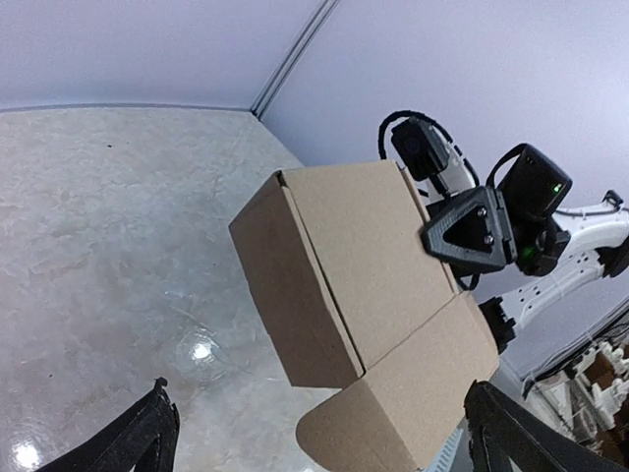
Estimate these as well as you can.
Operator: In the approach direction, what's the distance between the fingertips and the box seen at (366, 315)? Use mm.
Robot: 66
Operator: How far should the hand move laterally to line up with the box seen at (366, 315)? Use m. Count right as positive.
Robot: 0.023
